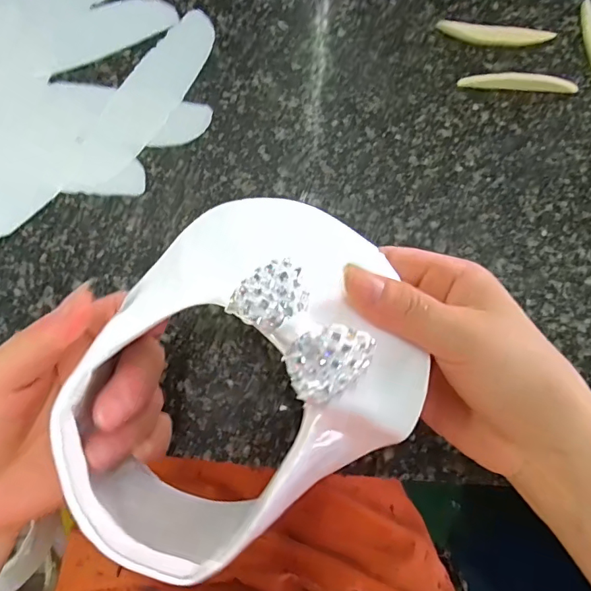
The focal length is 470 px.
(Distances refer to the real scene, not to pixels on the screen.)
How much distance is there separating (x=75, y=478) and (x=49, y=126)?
24.7 cm

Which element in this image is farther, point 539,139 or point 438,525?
point 438,525

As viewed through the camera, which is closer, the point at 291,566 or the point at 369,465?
the point at 369,465

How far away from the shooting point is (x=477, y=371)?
192 mm

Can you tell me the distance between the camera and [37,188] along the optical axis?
309 millimetres

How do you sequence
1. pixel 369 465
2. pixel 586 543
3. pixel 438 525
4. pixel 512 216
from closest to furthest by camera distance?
pixel 586 543, pixel 369 465, pixel 512 216, pixel 438 525

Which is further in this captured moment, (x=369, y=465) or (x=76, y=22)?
(x=76, y=22)

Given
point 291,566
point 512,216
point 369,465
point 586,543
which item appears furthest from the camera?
point 291,566

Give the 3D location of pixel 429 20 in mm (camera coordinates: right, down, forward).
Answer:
(96, -196, 337)

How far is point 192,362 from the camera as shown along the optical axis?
11.53 inches

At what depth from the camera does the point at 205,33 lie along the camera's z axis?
0.33 m

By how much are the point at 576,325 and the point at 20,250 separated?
359 millimetres

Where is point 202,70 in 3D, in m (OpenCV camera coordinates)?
(-0.065, -0.156, 0.328)

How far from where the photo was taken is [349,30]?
33.6 centimetres

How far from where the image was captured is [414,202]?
12.35 inches

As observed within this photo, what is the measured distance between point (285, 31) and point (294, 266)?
22.5cm

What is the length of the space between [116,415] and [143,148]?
19.8cm

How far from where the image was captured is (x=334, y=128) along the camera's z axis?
32.3cm

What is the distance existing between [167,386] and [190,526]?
102mm

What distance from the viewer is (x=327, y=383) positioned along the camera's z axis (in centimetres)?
17.9

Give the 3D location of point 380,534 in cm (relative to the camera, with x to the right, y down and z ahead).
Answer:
(6.8, 19.1, 37.8)

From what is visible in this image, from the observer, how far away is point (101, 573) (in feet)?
1.28
